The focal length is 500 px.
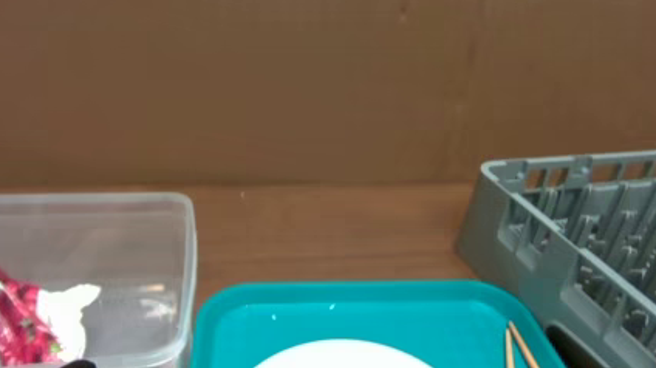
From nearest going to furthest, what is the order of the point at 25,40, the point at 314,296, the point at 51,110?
the point at 314,296
the point at 25,40
the point at 51,110

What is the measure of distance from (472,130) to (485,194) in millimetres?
179

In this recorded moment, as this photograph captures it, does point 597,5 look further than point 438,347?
Yes

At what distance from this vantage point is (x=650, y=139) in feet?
2.42

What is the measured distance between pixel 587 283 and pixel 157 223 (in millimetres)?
366

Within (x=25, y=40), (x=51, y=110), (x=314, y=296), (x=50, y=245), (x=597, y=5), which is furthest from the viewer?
(x=597, y=5)

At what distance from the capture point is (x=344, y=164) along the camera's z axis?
2.204ft

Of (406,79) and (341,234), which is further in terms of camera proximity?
(406,79)

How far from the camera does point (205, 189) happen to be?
0.64 metres

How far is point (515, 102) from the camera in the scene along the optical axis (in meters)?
0.67

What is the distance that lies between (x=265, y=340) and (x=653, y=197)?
0.51 meters

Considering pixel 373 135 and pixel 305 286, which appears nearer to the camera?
pixel 305 286

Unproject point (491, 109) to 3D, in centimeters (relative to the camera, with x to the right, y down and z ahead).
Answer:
(21.8, -9.9, 66.9)

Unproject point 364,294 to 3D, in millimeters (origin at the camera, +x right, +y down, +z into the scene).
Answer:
(35, 105, 470)

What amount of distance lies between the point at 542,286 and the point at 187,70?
0.44 metres

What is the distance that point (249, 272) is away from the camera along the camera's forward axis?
0.50 meters

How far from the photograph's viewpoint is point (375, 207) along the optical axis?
2.102 ft

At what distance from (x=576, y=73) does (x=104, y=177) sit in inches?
24.52

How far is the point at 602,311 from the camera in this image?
1.297 ft

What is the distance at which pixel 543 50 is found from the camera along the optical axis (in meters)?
0.64

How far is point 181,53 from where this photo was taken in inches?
22.54

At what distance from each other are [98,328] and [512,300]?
369mm

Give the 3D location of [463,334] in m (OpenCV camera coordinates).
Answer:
(0.123, 0.137, 0.443)
